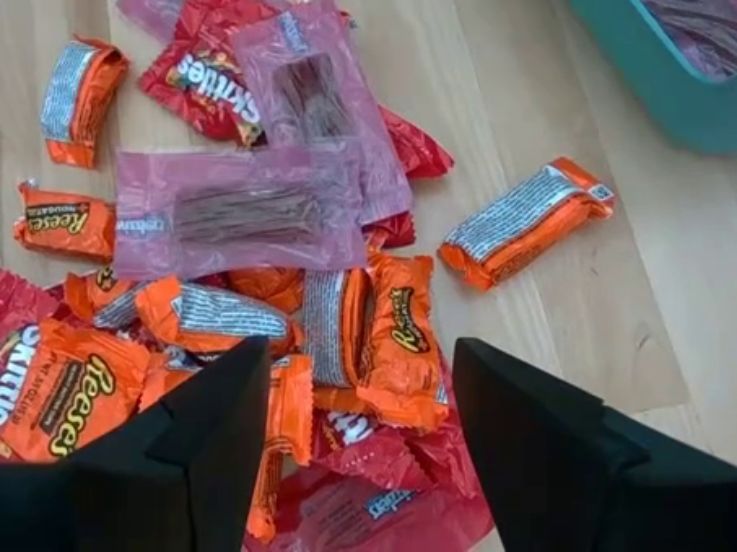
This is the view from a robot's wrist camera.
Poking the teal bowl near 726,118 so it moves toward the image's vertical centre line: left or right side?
right
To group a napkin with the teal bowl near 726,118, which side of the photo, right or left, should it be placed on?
right
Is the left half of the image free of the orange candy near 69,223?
no
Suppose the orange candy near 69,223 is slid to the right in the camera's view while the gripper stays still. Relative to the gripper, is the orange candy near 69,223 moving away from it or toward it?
toward it
